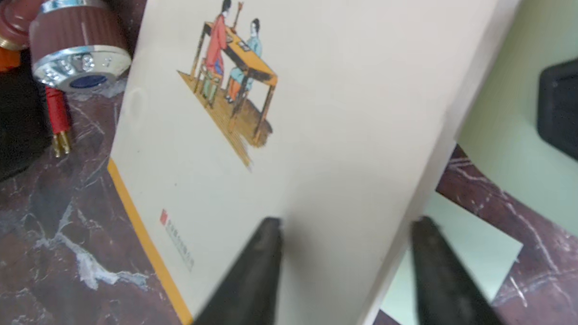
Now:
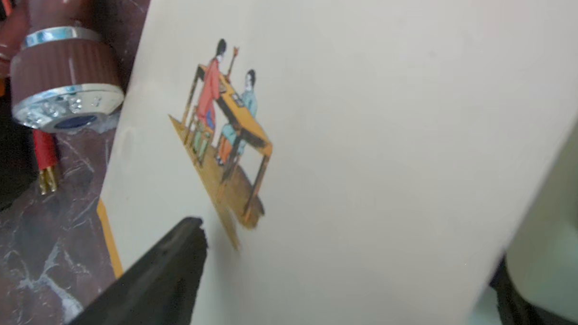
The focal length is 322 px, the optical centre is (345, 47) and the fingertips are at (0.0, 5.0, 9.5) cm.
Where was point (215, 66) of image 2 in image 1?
[222, 21]
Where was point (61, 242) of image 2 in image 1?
[75, 201]
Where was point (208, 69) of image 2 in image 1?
[214, 25]
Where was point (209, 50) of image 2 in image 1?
[214, 9]
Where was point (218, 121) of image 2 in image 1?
[226, 67]
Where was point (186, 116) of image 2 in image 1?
[195, 68]
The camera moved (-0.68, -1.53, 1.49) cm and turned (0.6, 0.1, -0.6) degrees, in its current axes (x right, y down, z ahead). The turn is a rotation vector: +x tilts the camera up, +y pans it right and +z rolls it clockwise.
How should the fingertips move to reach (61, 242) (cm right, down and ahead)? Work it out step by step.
Same point in image 1: (75, 201)
Lens distortion: small
Without the rotation = (75, 201) rotated by (-0.6, -0.1, 0.6) degrees = (71, 203)
Parallax in y = 203 - 242 = -39 px
Pixels from centre = 203 - 47 = 156 px
Depth = (focal length × move down - pixels from centre × move ahead) / parallax = (322 × (-1.53) - 156 × 1.49) / (-39) = (-492.66 - 232.44) / (-39) = -725.1 / (-39) = 18.6 cm
Right of the camera ≈ -16.5 cm
Down from the camera ≈ 10.6 cm
Offset = (right, down, depth) - fingertips = (-16.5, 10.6, 18.6) - (0.0, 5.0, 9.5) = (-16.5, 5.6, 9.1) cm
Between the fingers? no
